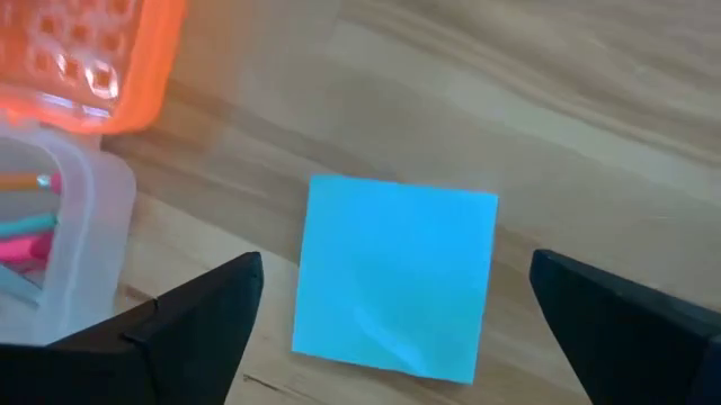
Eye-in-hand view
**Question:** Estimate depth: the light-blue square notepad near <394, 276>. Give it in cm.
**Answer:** That's 15 cm.

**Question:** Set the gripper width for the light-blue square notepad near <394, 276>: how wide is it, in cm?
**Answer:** Something like 8 cm.

